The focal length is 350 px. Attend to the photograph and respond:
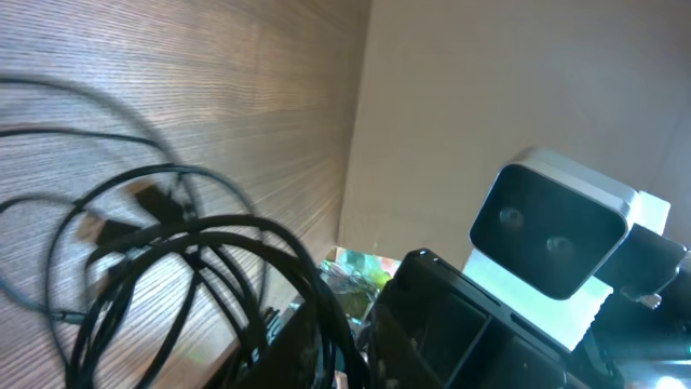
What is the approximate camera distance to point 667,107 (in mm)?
676

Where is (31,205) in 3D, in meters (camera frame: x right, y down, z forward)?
(-0.187, 0.006, 0.206)

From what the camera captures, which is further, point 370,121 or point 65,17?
point 370,121

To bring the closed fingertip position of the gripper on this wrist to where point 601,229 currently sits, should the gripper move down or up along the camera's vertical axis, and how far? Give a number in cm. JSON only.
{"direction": "up", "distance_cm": 2.3}

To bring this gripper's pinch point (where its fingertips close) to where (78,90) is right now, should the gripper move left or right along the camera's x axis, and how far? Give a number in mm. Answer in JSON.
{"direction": "left", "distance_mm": 167}

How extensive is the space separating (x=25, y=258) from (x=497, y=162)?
2.599 ft

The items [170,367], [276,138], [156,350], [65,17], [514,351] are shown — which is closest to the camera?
[514,351]

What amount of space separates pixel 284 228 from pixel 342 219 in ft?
1.164

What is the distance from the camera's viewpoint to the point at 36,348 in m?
0.228

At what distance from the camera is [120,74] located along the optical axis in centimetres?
24.1

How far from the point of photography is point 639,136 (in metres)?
0.702

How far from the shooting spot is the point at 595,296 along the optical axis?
0.416 ft

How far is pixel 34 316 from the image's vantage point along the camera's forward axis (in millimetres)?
222

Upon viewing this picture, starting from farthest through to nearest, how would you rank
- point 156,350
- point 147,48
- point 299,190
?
point 299,190, point 156,350, point 147,48

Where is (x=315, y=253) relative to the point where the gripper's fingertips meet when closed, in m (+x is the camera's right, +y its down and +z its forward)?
(-0.068, 0.097, 0.700)

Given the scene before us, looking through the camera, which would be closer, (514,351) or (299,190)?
(514,351)

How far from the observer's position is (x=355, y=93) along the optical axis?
80.3cm

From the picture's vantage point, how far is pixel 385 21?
2.511 feet

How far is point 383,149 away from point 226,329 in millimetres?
537

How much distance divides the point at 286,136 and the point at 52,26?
0.329 meters

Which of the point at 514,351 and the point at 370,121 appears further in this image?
the point at 370,121

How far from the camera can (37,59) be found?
19.2cm

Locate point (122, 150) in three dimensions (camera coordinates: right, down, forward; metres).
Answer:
(-0.165, -0.033, 0.256)

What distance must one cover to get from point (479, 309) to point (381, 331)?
2.87 inches

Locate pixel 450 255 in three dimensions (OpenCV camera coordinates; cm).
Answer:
(26.1, 14.9, 87.3)

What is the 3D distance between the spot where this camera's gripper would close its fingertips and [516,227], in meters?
0.072

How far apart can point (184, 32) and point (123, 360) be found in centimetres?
28.6
